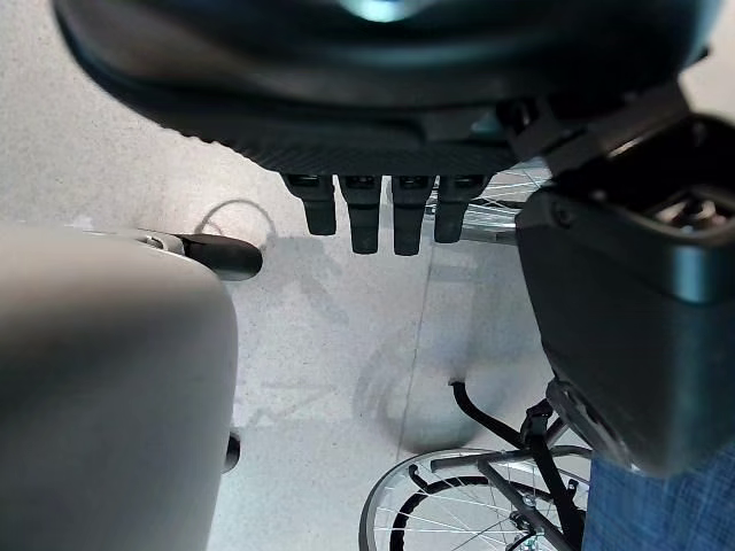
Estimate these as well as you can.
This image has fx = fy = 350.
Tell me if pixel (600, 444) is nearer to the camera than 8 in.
Yes
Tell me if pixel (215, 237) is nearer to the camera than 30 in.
Yes
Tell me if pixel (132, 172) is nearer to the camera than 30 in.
Yes
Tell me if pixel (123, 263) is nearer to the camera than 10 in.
Yes
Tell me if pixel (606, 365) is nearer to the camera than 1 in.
No
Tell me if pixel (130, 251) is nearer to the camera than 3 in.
No
